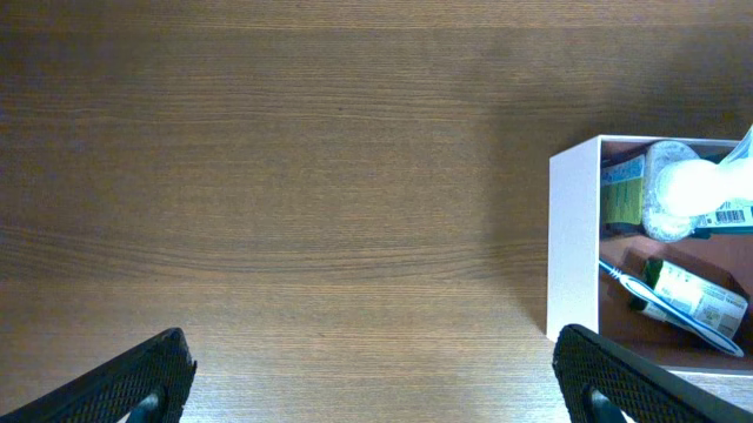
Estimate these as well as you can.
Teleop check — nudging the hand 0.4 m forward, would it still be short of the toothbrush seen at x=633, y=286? No.
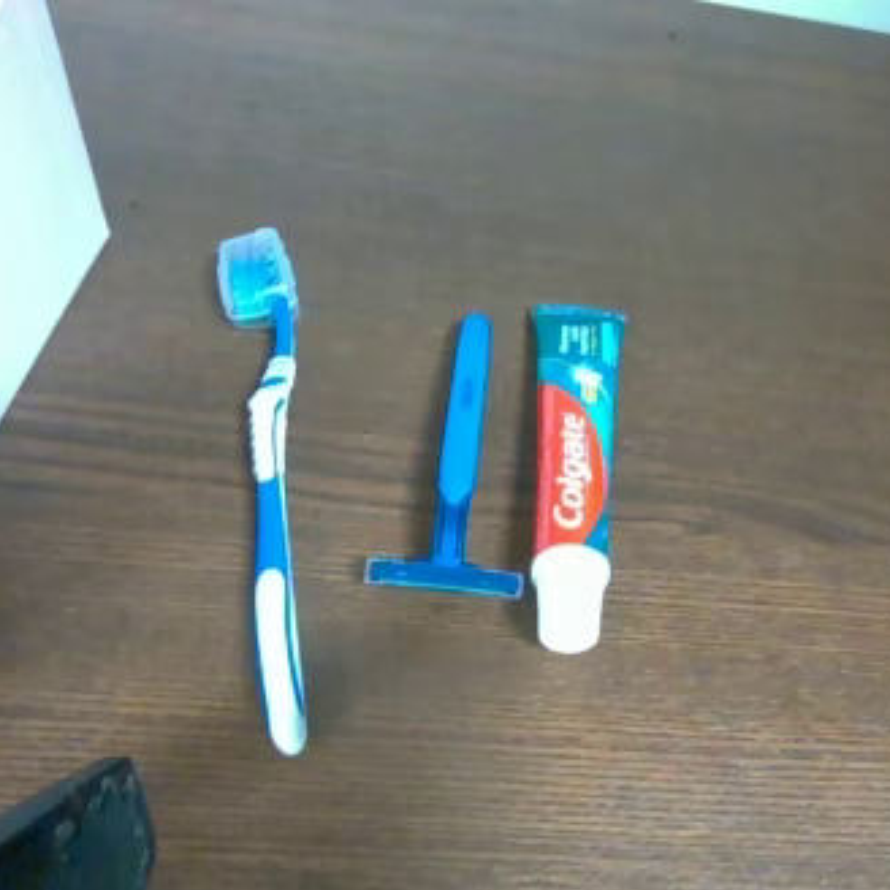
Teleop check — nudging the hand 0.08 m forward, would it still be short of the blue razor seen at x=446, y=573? Yes.
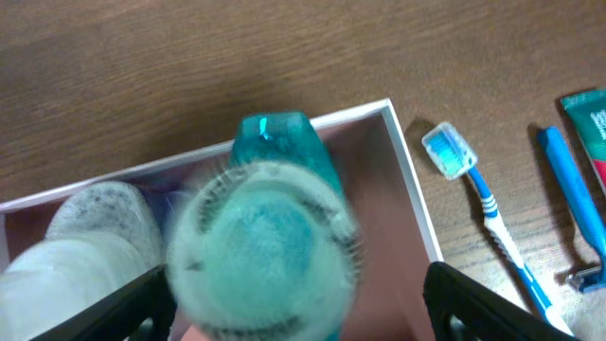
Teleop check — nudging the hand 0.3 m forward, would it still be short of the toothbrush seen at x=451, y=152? No.
